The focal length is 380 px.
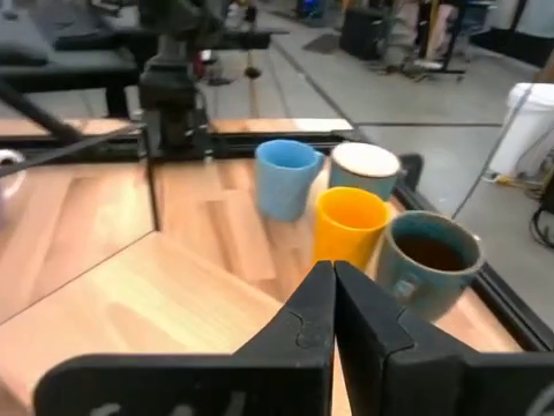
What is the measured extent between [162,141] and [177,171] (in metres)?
0.058

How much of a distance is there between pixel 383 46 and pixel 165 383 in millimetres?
5312

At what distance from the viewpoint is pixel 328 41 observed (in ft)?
17.448

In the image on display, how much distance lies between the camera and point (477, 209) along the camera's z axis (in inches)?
88.43

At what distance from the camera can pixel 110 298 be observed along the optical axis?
373 mm

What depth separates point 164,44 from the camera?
600 millimetres

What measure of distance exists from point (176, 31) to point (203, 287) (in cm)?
28.2

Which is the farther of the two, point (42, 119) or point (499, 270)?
point (499, 270)

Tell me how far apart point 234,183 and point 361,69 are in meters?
4.279

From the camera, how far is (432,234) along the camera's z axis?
0.425 metres

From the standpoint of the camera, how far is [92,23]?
1001 mm

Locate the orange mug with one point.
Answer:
(350, 225)

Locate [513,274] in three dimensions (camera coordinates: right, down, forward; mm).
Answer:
(1180, 332, 1783)

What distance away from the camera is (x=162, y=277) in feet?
1.315

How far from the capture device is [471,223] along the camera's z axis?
2110mm

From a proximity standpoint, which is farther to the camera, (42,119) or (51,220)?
(42,119)

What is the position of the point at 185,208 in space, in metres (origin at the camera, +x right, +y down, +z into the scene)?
(-0.138, 0.001, 0.576)

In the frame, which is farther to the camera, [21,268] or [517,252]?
[517,252]
